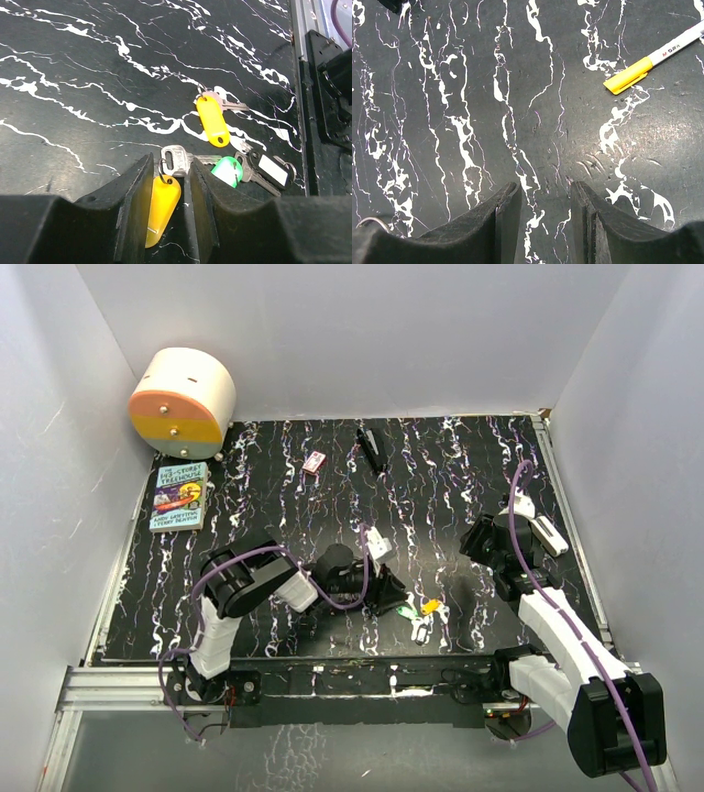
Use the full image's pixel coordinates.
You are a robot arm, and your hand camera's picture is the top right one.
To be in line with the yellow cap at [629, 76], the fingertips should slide 76 millimeters right.
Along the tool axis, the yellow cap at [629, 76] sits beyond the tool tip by 106 millimeters.
